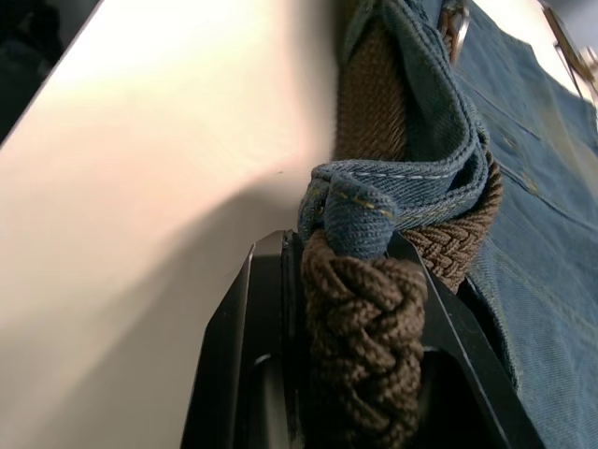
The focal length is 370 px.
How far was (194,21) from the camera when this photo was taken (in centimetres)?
15.1

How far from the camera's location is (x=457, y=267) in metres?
0.093

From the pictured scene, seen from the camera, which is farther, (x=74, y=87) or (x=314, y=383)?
(x=74, y=87)

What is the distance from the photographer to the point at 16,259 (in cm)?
8.6

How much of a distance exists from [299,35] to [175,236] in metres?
0.128

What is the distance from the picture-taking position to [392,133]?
0.392 ft

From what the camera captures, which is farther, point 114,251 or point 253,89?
point 253,89

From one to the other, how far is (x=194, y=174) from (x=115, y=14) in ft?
0.224

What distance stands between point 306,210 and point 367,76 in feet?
0.265

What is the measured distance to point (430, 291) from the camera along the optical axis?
0.215 ft

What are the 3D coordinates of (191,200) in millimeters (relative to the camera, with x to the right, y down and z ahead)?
(-33, -7, 115)

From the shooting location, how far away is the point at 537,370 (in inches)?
5.96

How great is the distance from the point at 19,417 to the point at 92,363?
16 mm

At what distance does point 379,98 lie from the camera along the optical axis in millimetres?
130

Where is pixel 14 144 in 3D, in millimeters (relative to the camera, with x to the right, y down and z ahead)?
(-73, -20, 95)

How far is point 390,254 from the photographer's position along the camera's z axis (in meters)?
0.068

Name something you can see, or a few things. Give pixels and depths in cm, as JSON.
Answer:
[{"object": "braided belt", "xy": [370, 346], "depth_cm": 5.5}]

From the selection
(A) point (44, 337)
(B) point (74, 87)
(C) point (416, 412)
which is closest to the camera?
(C) point (416, 412)
